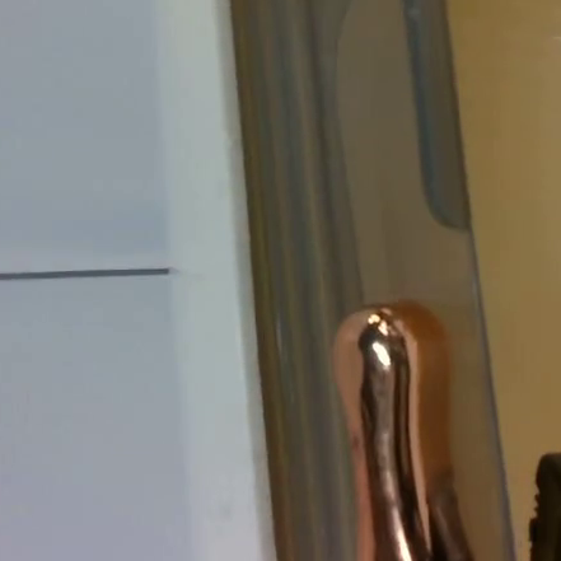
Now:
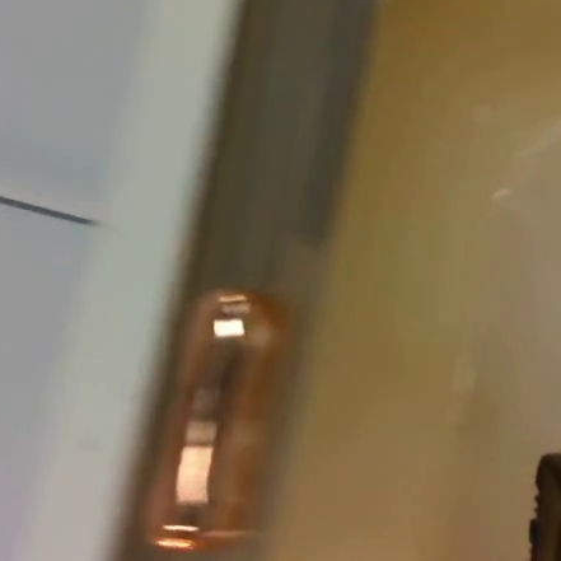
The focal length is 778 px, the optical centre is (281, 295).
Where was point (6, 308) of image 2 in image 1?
[143, 377]
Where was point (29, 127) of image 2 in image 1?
[116, 201]
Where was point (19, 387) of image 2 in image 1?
[176, 449]
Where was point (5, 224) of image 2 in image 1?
[119, 298]
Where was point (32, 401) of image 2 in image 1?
[191, 460]
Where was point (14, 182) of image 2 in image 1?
[117, 256]
